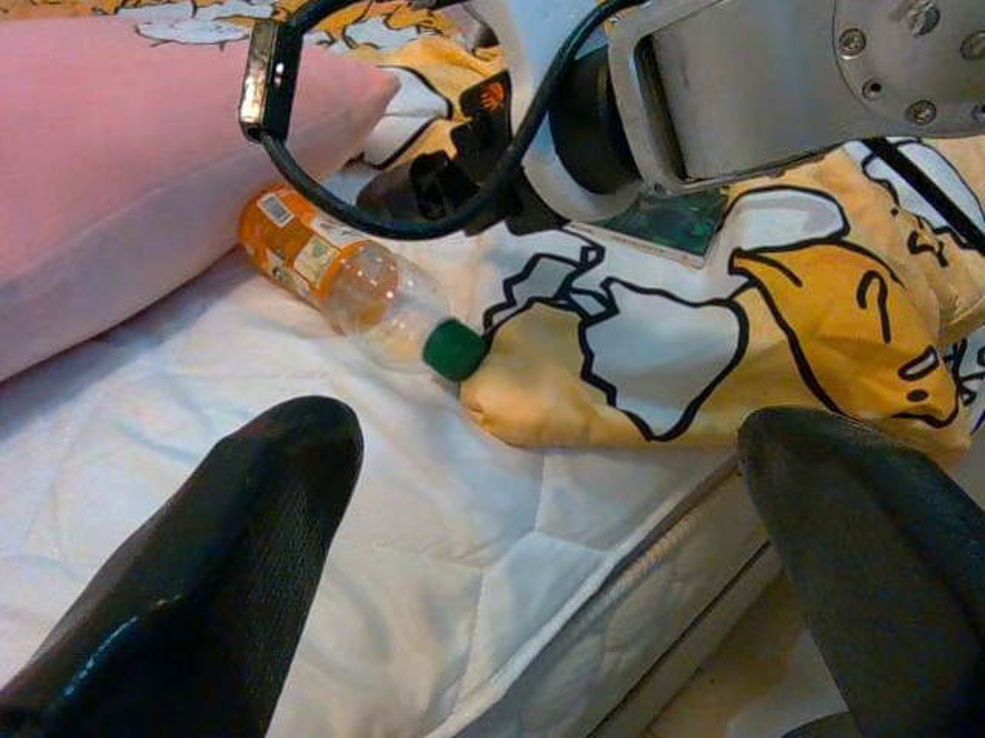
Operator: With the gripper opened to 0.02 m, will the small bottle at pixel column 374, row 295 fit between the fingers? Answer yes or no.
Robot: no
Operator: Quick check: how far is the mattress at pixel column 484, row 554 from the small bottle at pixel column 374, row 295?
Robot: around 0.154 m
Operator: What depth does the camera see the mattress at pixel column 484, row 554 at?
Robot: around 0.302 m
